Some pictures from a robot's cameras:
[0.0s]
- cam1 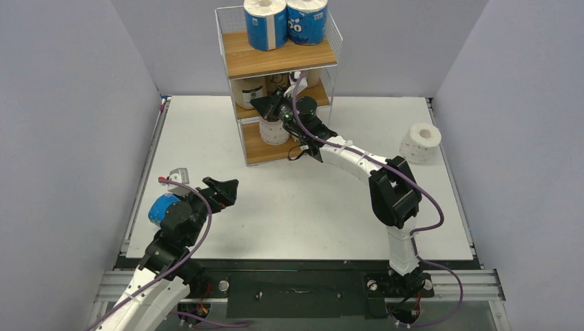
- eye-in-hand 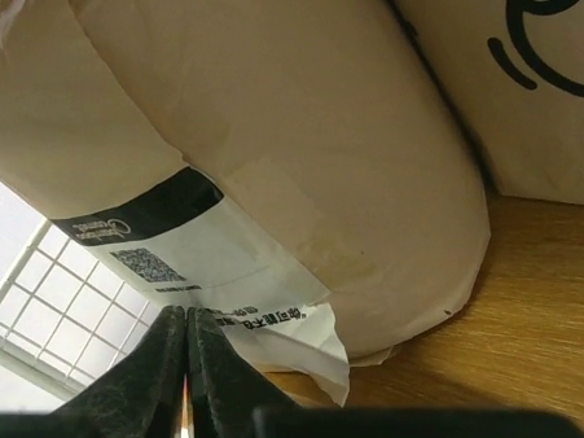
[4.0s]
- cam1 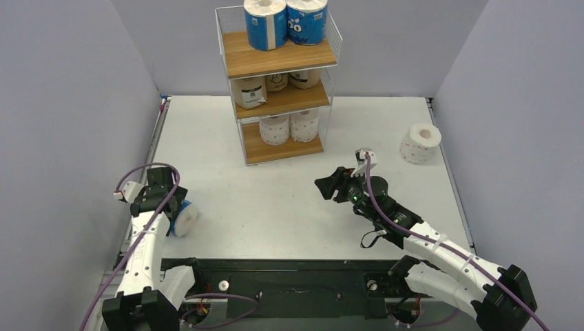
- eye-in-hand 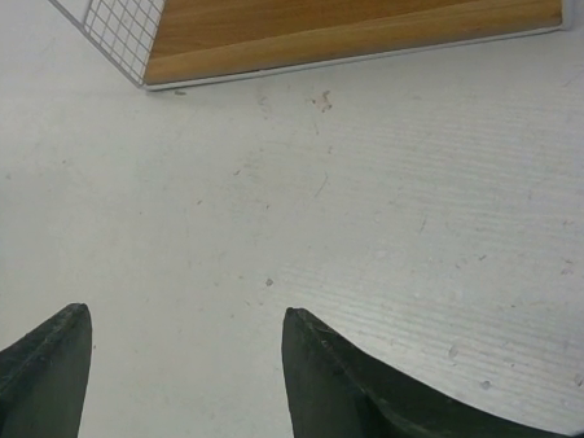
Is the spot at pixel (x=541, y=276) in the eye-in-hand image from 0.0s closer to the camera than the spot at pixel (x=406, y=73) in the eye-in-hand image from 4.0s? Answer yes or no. Yes.
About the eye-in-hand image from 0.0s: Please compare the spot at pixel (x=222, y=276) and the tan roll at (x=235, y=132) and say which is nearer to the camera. tan roll at (x=235, y=132)
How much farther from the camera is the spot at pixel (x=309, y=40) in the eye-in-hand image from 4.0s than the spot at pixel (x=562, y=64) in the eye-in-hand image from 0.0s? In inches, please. 11.5
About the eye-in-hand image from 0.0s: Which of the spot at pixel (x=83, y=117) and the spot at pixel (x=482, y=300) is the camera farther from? spot at pixel (x=482, y=300)
